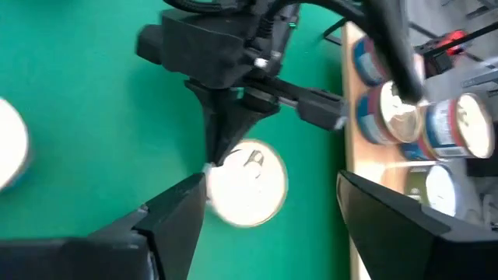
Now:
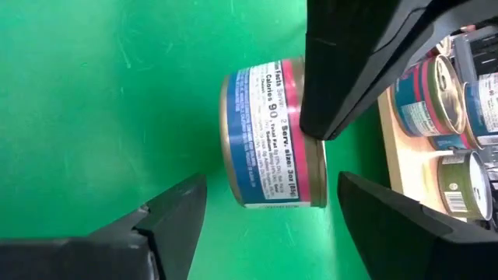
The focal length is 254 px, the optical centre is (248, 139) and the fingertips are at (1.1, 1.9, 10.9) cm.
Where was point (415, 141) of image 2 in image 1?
[379, 149]
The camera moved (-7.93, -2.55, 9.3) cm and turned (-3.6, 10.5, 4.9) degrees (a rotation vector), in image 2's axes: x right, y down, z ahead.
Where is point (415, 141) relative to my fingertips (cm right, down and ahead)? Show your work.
In image 1: (379, 149)
Lens distortion: small
Without the rotation = (379, 149) rotated by (3.6, -10.5, -4.9) degrees = (324, 124)
Parallax in x = 324 - 415 = -91 px
Pixels from centre = 324 - 248 = 76 px
Depth = (focal length · move right - pixels from centre · move ahead) / parallax = (254 · (-7.93) - 76 · 9.3) / (-91) = (-2014.22 - 706.8) / (-91) = -2721.02 / (-91) = 29.9 cm
Right of the camera ≈ 19.8 cm
Down from the camera ≈ 0.3 cm
Offset = (right, down, depth) - fingertips = (19.8, 0.3, 29.9) - (1.1, 1.9, 10.9) = (18.7, -1.6, 19.0) cm
Between the fingers? no
